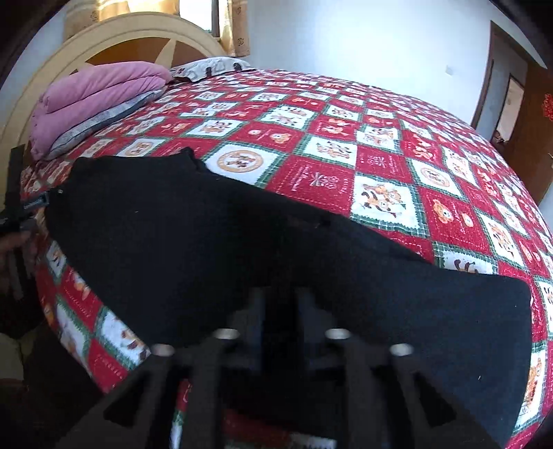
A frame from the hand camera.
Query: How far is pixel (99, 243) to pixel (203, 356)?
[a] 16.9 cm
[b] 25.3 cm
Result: a
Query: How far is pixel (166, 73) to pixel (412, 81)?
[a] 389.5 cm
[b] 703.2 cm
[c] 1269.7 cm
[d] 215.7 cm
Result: d
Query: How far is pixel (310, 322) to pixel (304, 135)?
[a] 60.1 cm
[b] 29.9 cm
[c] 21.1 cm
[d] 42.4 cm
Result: b
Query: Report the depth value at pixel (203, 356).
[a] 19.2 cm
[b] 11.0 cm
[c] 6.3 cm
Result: c
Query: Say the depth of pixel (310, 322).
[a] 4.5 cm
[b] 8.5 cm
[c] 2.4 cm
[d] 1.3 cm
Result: b
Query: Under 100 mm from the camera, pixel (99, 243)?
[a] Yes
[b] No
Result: b
